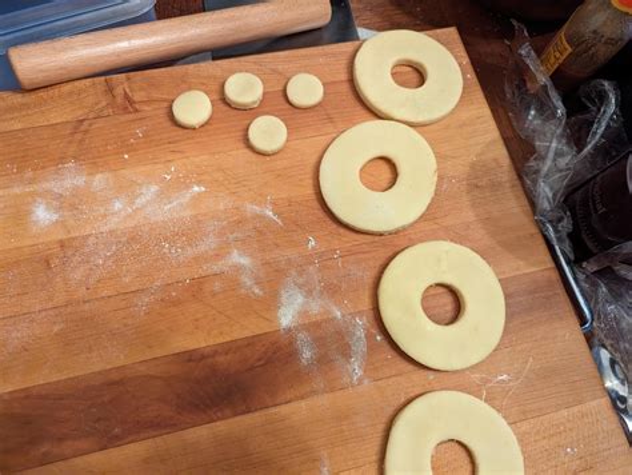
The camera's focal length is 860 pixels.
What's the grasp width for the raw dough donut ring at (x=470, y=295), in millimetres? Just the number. 87
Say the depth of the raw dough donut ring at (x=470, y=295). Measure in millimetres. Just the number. 561
